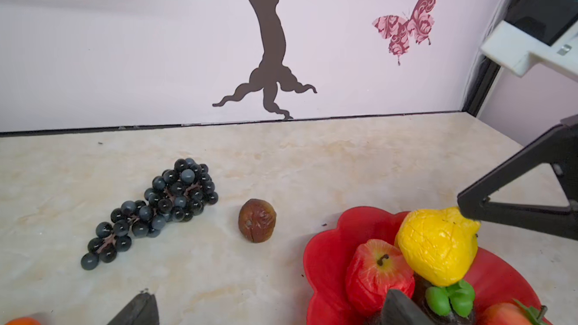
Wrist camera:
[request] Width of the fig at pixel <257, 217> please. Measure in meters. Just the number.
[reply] 0.046
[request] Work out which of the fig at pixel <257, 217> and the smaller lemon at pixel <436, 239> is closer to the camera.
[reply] smaller lemon
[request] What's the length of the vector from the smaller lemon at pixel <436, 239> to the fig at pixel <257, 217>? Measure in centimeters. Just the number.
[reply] 19.9
